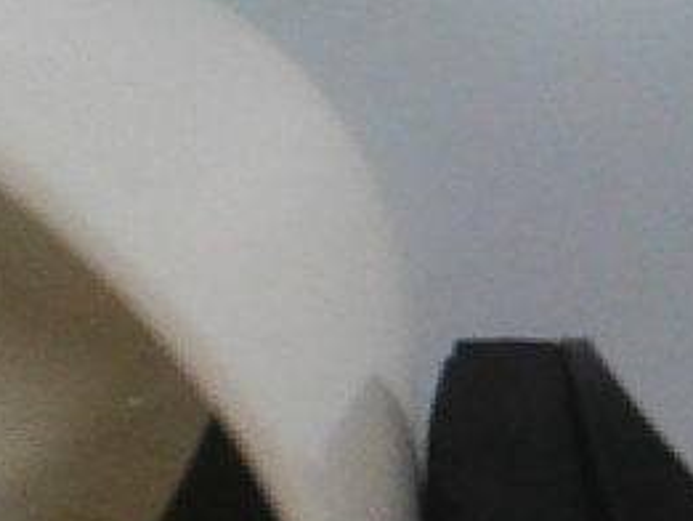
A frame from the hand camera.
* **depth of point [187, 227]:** 0.178 meters
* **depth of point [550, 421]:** 0.104 meters
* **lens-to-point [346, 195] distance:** 0.319 meters
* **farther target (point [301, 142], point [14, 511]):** point [301, 142]
